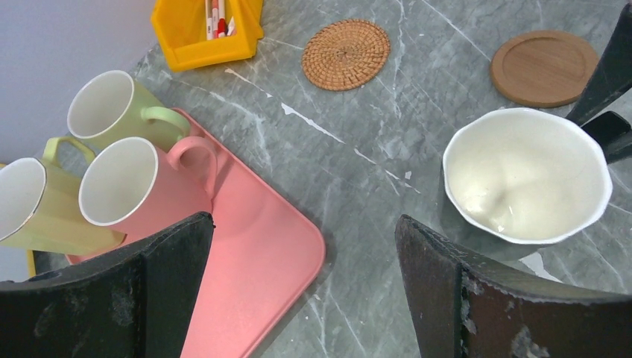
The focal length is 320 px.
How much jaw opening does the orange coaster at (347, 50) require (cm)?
roughly 10.7 cm
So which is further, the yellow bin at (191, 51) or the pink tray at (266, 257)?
the yellow bin
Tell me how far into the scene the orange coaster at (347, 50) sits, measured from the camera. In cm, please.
roughly 38.7 cm
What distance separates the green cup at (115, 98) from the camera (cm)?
roughly 35.1 cm
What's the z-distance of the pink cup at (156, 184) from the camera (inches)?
roughly 10.4 in
